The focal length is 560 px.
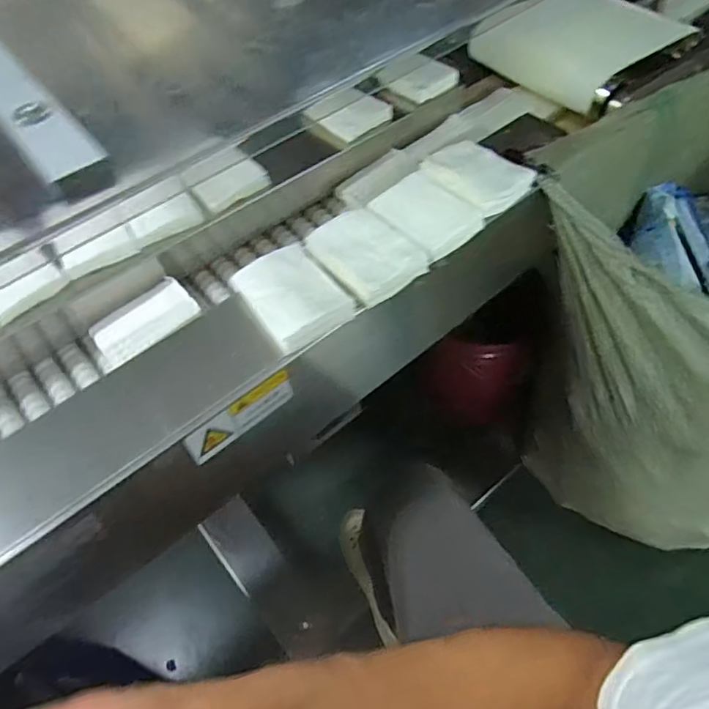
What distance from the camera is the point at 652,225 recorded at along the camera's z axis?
85.7 centimetres

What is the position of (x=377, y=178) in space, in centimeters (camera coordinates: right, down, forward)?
(2.8, -21.4, 68.4)

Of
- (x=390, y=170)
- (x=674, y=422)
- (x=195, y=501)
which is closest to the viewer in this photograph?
(x=390, y=170)

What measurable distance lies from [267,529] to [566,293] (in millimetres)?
782

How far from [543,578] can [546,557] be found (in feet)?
0.172

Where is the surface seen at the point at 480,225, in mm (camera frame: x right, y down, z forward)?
(122, -125, 548)

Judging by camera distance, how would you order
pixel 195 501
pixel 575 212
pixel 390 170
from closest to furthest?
pixel 575 212 < pixel 390 170 < pixel 195 501

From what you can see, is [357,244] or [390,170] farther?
[390,170]

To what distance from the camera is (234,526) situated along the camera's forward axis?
1.166m

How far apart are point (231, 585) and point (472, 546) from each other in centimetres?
68.7

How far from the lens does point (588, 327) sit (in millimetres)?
734

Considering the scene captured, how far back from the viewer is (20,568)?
88.7cm

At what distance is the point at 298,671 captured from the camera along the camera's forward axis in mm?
349

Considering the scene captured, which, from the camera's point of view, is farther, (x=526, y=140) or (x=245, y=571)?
(x=245, y=571)

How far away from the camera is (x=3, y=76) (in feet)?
1.116

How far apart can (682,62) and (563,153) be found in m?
0.234

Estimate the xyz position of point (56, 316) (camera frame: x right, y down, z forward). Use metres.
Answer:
(-0.324, -0.042, 0.611)

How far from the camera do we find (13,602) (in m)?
0.866

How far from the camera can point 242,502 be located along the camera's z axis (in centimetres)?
117.8

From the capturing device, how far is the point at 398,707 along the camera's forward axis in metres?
0.357

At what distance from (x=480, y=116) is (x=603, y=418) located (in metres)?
0.475

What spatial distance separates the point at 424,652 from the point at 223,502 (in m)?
0.864

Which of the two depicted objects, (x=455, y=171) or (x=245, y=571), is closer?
(x=455, y=171)
